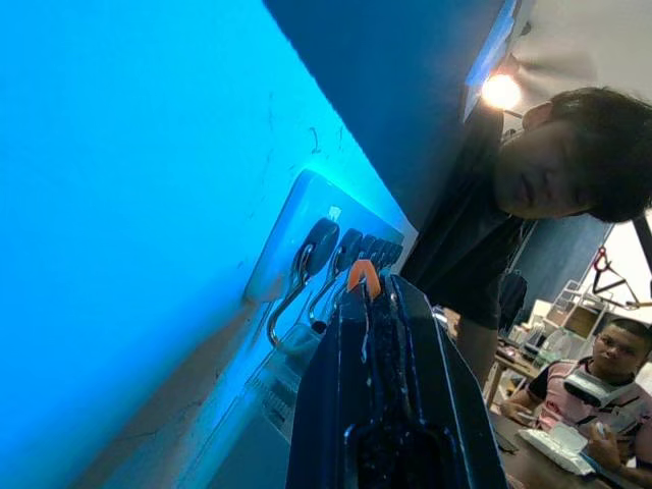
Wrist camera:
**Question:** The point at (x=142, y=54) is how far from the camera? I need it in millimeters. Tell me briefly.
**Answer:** The point at (x=142, y=54) sits 56 mm from the camera.

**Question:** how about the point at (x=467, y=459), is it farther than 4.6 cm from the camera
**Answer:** yes

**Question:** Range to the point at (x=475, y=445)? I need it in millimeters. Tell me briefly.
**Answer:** From where the picture was taken, the point at (x=475, y=445) is about 63 mm away.

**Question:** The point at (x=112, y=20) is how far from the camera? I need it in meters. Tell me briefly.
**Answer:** From the lens, the point at (x=112, y=20) is about 0.052 m away.

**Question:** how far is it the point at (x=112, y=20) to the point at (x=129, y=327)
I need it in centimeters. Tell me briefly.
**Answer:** The straight-line distance between the point at (x=112, y=20) and the point at (x=129, y=327) is 4.6 cm.

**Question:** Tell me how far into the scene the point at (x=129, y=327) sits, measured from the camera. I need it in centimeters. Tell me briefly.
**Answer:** The point at (x=129, y=327) is at a depth of 7.0 cm.

